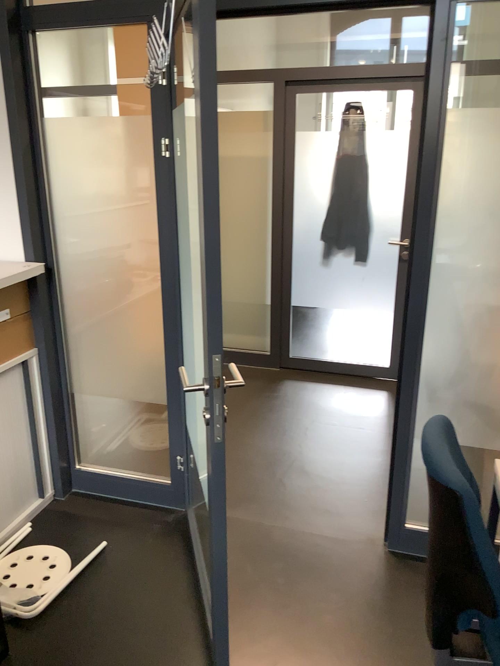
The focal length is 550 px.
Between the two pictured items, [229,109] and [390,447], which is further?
[229,109]

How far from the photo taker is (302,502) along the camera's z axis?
8.71 feet

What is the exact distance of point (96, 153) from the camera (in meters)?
2.28

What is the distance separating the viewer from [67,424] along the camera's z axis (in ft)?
8.71

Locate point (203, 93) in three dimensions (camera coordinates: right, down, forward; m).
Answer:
(-0.11, -0.54, 1.28)

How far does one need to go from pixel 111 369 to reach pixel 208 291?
129cm

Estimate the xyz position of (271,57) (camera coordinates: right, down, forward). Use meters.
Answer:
(0.15, -1.81, 3.73)

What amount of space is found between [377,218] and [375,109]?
72cm

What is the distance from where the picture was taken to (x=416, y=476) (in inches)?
104

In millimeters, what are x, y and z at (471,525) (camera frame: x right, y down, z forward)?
(494, 445, 1231)

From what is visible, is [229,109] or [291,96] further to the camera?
[229,109]

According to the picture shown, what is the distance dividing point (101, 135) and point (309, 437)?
6.58 feet

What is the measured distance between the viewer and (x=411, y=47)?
3400 mm

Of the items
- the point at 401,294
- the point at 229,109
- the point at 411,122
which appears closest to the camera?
the point at 411,122

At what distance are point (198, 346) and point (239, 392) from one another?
1.55 m

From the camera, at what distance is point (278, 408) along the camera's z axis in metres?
3.65

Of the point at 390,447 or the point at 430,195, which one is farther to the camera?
the point at 390,447

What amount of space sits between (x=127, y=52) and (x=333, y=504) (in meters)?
3.25

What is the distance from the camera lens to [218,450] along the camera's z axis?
1.50 m

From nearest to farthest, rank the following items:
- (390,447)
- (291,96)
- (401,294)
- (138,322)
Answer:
(401,294)
(390,447)
(138,322)
(291,96)

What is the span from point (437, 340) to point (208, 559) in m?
1.14

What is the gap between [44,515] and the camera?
2.58m

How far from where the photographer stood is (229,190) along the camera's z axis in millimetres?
4137
